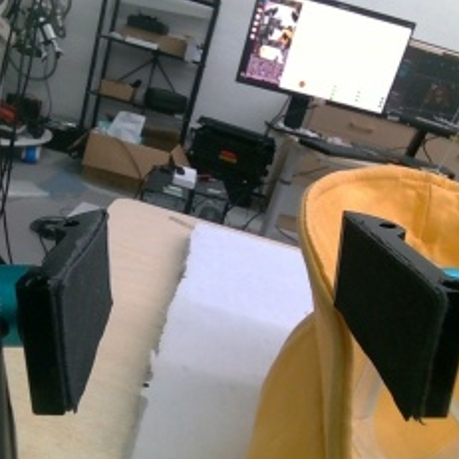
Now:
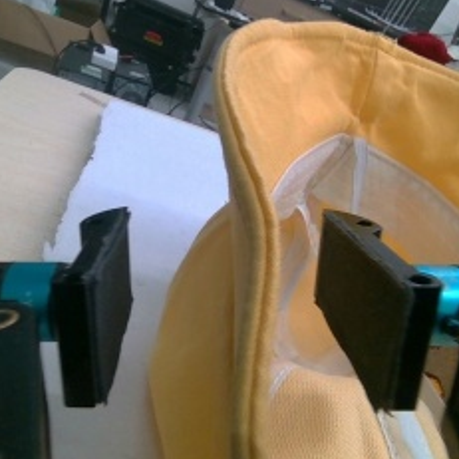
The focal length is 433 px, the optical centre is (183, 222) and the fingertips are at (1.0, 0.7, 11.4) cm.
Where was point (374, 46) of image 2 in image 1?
[427, 181]
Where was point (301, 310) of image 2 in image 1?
[385, 419]
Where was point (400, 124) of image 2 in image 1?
out of view
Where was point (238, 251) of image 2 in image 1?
[323, 350]
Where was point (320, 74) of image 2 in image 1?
[383, 206]
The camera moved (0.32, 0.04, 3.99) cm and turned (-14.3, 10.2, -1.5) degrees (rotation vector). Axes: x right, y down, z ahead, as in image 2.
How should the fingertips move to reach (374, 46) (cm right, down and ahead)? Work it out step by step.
Same point in image 1: (427, 181)
Lens distortion: small
Corrected for the turn = (427, 181) rotated by (14.3, -10.2, 1.5) degrees = (346, 80)
Parallax in y = 80 − 46 = 34 px
Pixels from centre = 80 − 222 = -142 px
Depth = (focal length × move down − pixels from centre × move ahead) / parallax = (433 × 0.04 − (-142) × 3.99) / 34 = (17.32 − (-566.58)) / 34 = 583.9 / 34 = 17.2 cm
Right of the camera = (x − centre x) × depth / focal length = (374 − 183) × 17.2 / 433 = 7.6 cm
Down from the camera = (y − centre y) × depth / focal length = (46 − 222) × 17.2 / 433 = -7.0 cm
Offset = (right, down, depth) − fingertips = (7.6, -7.0, 17.2) − (1.0, 0.7, 11.4) = (6.6, -7.7, 5.8) cm
If I closed now, would that point be between the fingertips? no
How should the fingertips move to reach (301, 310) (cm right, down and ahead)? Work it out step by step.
Same point in image 1: (385, 419)
Lens distortion: small, but the point shifts too little to triangulate reliably
Depth by eye ≈ 19.5 cm
Right of the camera = (x − centre x) × depth / focal length = (301 − 183) × 19.5 / 433 = 5.3 cm
Down from the camera = (y − centre y) × depth / focal length = (310 − 222) × 19.5 / 433 = 4.0 cm
Offset = (right, down, depth) − fingertips = (5.3, 4.0, 19.5) − (1.0, 0.7, 11.4) = (4.3, 3.3, 8.1) cm
If I closed now, would that point be between the fingertips? no
